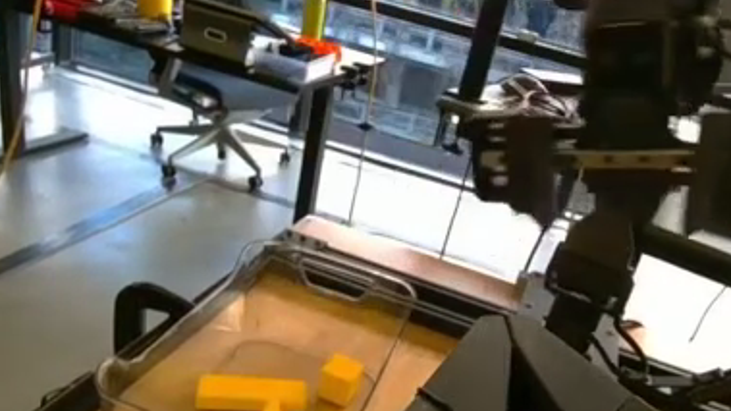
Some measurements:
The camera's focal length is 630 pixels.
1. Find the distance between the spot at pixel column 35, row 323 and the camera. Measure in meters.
Approximately 2.009 meters.
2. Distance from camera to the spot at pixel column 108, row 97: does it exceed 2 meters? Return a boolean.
True
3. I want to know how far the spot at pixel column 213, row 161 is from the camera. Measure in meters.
Approximately 3.450 meters.
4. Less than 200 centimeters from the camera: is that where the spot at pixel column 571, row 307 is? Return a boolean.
True
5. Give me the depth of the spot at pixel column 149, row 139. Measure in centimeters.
Approximately 349.1 centimeters.
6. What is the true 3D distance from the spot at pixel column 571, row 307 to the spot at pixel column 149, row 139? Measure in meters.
Approximately 3.171 meters.
